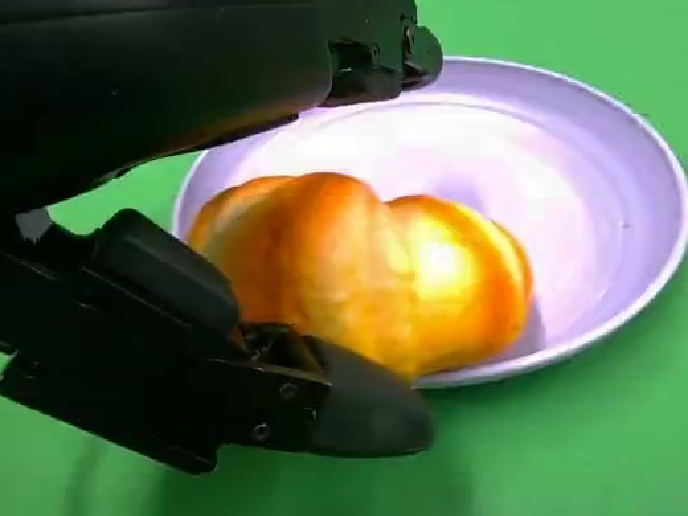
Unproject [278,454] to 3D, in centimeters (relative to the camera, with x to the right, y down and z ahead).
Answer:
(-2.0, 6.0, 16.0)

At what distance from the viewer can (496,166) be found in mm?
245

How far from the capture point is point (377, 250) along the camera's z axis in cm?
12.8

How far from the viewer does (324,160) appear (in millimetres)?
262

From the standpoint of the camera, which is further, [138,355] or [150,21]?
[138,355]

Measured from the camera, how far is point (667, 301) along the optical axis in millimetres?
185

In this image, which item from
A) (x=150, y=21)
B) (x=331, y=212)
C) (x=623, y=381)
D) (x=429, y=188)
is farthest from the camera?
(x=429, y=188)

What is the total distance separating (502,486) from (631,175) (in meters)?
0.14

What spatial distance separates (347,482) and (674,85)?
0.28m

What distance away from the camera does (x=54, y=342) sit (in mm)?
80

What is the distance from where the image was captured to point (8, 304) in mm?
76

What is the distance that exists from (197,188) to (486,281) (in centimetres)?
14.3

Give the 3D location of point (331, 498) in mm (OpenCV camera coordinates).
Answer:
(-4, 68, 149)

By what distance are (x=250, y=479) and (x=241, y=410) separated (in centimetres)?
7.6

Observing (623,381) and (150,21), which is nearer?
(150,21)

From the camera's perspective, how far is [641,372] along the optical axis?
0.544 ft

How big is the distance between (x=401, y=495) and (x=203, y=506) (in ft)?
0.19

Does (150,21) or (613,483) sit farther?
(613,483)

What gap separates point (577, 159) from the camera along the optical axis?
0.24 meters

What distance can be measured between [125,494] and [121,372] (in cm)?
9.3

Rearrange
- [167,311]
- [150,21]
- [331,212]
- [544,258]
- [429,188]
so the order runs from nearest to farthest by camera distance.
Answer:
[150,21] < [167,311] < [331,212] < [544,258] < [429,188]

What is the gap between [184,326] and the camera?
0.278 feet

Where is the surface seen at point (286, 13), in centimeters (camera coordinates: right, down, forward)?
(-0.9, -3.7, 7.8)
